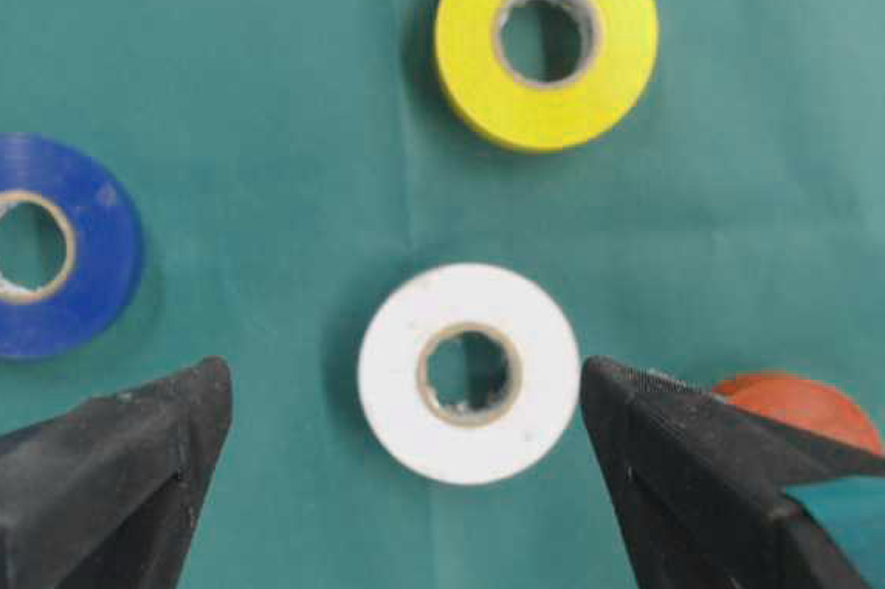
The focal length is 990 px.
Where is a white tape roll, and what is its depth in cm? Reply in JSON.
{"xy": [450, 444], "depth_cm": 34.0}
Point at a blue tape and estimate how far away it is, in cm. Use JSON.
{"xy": [13, 161], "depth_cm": 32.8}
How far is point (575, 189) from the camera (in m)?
0.354
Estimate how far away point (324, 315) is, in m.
0.354
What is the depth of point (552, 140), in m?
0.334
